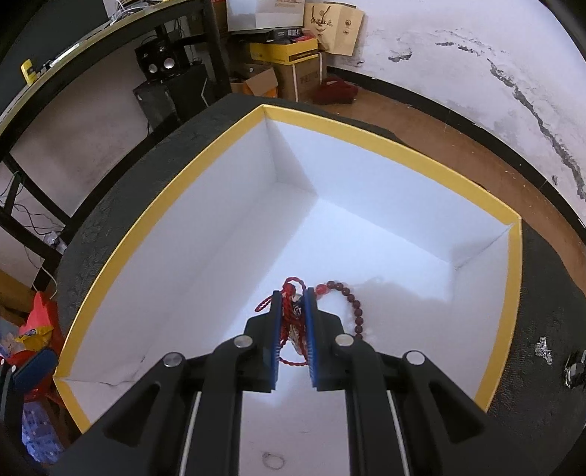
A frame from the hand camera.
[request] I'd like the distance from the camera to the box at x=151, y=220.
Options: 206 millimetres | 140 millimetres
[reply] 140 millimetres
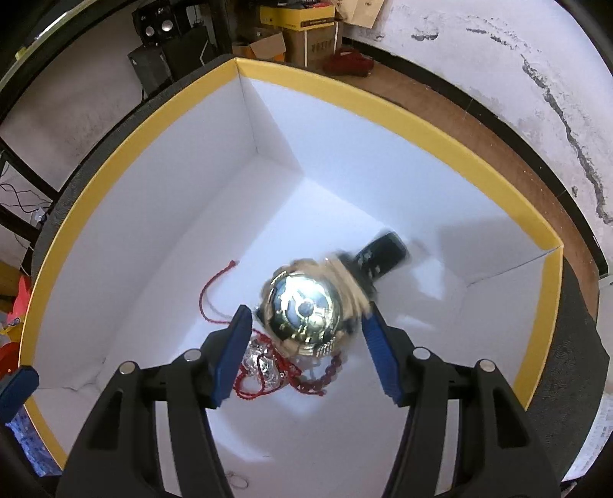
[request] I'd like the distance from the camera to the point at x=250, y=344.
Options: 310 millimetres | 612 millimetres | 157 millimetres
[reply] 157 millimetres
